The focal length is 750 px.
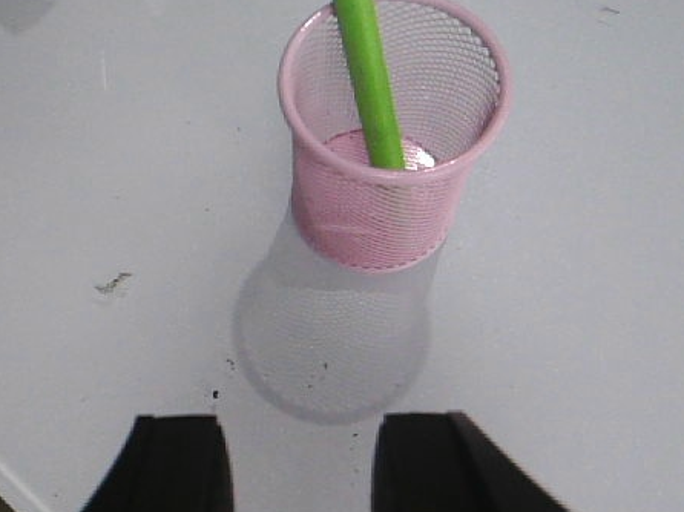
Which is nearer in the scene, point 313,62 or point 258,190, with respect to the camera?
point 313,62

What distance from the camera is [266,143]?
398 mm

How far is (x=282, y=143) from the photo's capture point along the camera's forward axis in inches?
15.69

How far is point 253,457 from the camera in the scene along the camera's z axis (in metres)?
0.331

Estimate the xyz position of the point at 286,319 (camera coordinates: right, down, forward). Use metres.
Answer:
(-0.027, 0.030, 0.359)

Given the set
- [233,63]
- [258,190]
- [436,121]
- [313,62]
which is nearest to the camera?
[313,62]

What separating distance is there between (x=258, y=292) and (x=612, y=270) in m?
0.172

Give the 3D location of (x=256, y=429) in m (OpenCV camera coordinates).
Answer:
(-0.038, 0.078, 0.337)

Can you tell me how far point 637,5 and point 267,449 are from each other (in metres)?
0.324

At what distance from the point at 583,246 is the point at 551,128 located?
0.226ft

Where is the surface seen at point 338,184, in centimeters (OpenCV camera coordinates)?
(-0.2, -2.8, 29.7)

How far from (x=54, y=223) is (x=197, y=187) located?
74 millimetres

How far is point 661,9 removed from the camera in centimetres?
44.8

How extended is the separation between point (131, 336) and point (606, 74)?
28.9cm

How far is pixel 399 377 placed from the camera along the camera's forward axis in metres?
0.350

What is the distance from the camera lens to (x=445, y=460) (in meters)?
0.101

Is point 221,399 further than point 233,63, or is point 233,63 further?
point 233,63

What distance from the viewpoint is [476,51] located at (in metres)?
0.313

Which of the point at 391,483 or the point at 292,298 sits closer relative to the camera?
the point at 391,483

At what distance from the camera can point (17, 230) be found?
1.211 feet

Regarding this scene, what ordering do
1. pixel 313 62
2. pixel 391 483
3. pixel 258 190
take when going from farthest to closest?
pixel 258 190, pixel 313 62, pixel 391 483

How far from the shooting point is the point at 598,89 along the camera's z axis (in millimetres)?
423

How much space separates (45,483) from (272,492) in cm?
9.9
